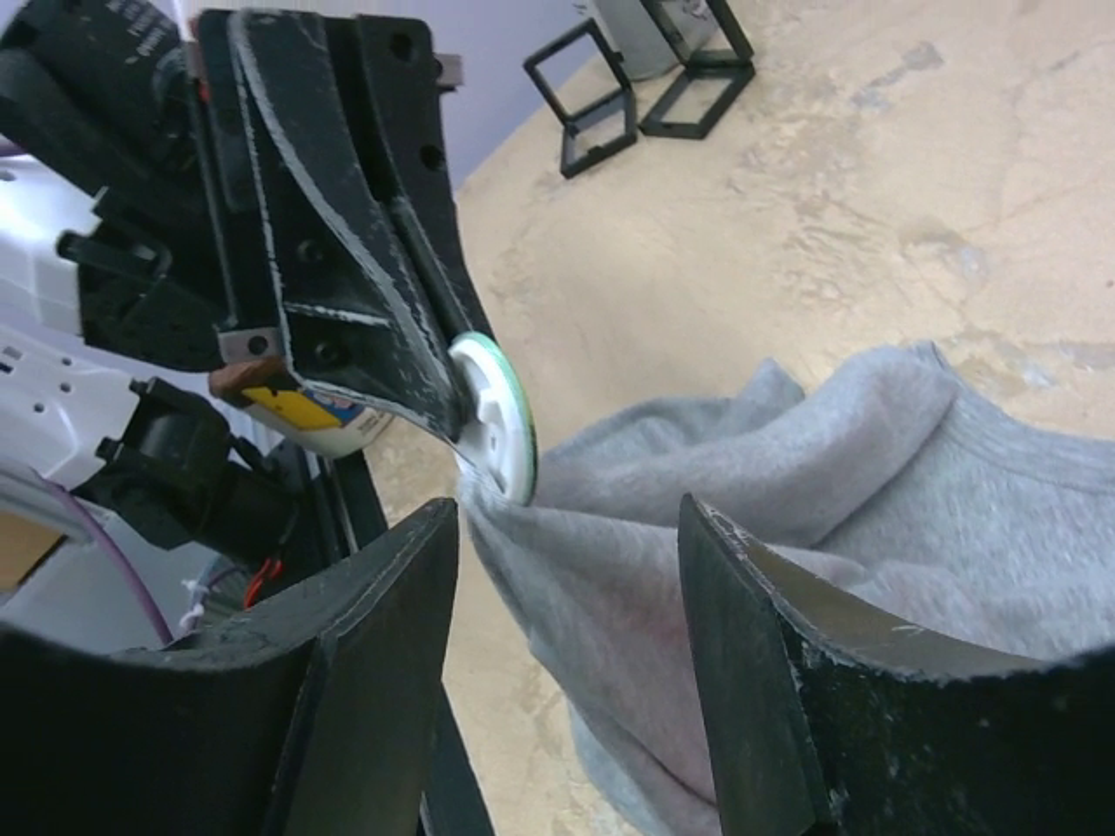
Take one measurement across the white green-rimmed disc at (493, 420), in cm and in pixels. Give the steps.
True size ~ 3.3 cm
Edges: (489, 337), (497, 487)
Size in pixels = sqrt((497 - 489)**2 + (487 - 337)**2) = 150 px
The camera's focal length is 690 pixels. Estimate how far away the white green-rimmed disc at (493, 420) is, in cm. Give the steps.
Distance from the camera = focal length * true size / size in pixels = 690 * 3.3 / 150 = 15.2 cm
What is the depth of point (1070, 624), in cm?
23.0
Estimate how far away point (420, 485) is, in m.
0.474
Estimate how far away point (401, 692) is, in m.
0.099
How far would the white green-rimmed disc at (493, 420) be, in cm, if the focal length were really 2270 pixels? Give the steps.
Distance from the camera = focal length * true size / size in pixels = 2270 * 3.3 / 150 = 49.9 cm
